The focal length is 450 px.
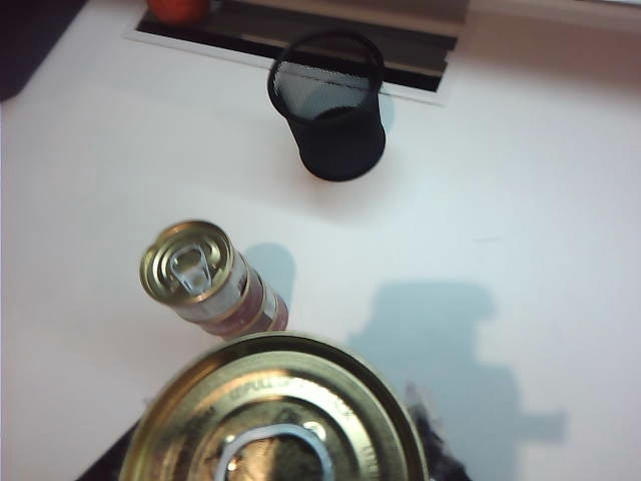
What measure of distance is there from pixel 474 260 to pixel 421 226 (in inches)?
2.06

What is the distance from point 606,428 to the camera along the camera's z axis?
0.317 meters

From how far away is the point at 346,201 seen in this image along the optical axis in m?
0.420

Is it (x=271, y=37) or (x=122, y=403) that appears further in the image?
(x=271, y=37)

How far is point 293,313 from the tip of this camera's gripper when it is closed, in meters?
0.296

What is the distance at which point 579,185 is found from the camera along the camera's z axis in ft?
1.262

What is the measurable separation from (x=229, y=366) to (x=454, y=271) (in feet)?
1.031

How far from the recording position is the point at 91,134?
0.509 m

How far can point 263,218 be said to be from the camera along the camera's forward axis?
0.429 metres

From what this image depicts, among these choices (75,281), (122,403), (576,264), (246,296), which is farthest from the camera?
(75,281)

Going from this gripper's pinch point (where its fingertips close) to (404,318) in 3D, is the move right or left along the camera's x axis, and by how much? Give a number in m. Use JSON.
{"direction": "right", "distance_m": 0.072}

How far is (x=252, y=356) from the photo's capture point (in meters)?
0.091

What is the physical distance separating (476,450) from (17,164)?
54.3cm

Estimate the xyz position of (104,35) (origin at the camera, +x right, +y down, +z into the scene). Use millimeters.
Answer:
(-275, -252, 567)

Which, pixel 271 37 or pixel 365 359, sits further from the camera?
pixel 271 37

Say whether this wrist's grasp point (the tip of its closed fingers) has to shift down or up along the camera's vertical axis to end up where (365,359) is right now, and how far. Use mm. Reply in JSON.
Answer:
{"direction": "down", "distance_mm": 59}

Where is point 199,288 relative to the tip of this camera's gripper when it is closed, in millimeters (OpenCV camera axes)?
(-62, -10, 160)

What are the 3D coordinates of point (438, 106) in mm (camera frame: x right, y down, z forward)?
(108, -127, 439)

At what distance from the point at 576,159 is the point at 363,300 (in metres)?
0.219

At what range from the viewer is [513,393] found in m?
0.336

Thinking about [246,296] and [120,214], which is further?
[120,214]

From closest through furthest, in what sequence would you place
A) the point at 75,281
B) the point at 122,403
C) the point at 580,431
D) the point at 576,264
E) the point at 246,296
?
1. the point at 246,296
2. the point at 580,431
3. the point at 576,264
4. the point at 122,403
5. the point at 75,281

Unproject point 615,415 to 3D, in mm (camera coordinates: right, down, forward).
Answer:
(202, 123, 319)

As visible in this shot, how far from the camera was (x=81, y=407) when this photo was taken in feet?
1.290

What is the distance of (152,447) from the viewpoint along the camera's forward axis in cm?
8.6

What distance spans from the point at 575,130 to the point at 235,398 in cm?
41.5

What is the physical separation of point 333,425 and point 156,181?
17.00 inches
